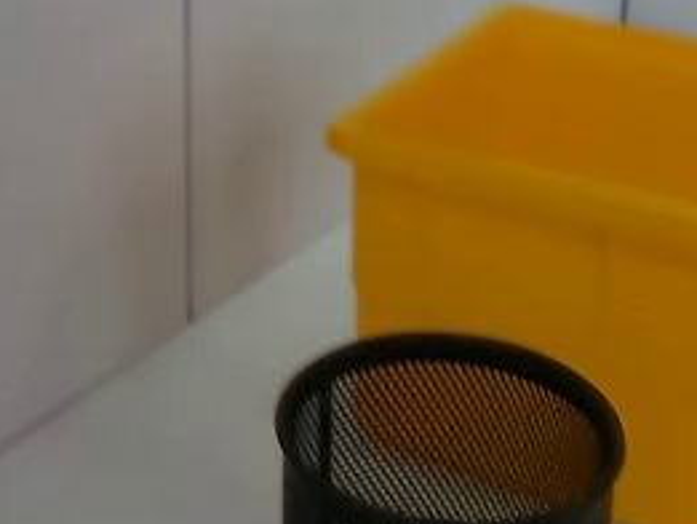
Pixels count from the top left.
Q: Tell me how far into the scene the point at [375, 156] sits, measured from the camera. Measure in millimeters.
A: 496 millimeters
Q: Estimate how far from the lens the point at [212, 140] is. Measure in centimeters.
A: 61.0 centimeters
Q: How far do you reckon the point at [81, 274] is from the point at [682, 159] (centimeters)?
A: 21.7 centimeters
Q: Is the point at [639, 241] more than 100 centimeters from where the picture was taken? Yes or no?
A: no
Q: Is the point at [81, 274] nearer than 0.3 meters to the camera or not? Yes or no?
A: no
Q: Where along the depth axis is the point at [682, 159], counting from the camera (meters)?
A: 0.589 meters
